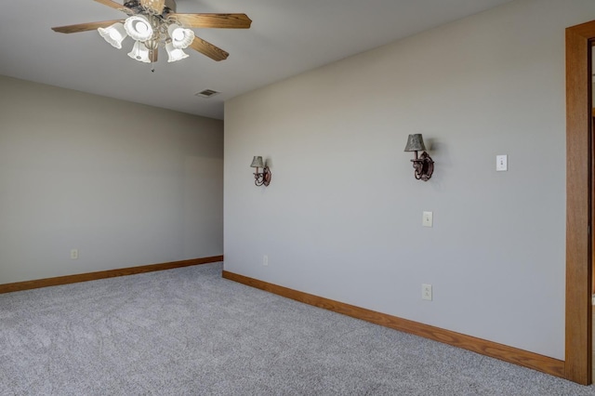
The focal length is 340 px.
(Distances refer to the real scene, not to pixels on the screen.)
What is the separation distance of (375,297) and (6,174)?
4206 mm

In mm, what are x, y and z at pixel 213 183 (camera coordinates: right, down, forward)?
(-1436, -246, 5809)

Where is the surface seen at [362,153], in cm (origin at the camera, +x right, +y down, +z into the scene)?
(59, -40, 309)

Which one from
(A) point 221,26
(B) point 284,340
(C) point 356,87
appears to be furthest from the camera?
(C) point 356,87

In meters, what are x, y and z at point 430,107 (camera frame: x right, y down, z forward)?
(1.04, -0.71, 2.66)

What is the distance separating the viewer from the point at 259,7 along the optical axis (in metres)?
2.38

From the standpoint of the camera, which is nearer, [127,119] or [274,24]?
[274,24]

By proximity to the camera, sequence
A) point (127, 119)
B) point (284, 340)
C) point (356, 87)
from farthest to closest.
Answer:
point (127, 119)
point (356, 87)
point (284, 340)

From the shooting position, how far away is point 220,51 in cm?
246

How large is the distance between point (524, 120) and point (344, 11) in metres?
1.42

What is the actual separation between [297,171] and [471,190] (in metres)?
1.79

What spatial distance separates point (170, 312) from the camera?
10.5 feet

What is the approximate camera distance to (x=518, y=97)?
7.36ft

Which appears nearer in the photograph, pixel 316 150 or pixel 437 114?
pixel 437 114

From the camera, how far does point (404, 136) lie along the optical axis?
280 cm

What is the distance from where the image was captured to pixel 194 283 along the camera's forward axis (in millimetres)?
4344

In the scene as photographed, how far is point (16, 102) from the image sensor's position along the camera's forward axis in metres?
3.90

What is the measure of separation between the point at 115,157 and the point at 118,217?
2.75ft

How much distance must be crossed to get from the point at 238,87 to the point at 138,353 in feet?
9.91

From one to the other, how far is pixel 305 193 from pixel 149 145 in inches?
110

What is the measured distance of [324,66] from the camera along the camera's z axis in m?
3.40

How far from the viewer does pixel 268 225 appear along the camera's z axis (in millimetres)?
4043
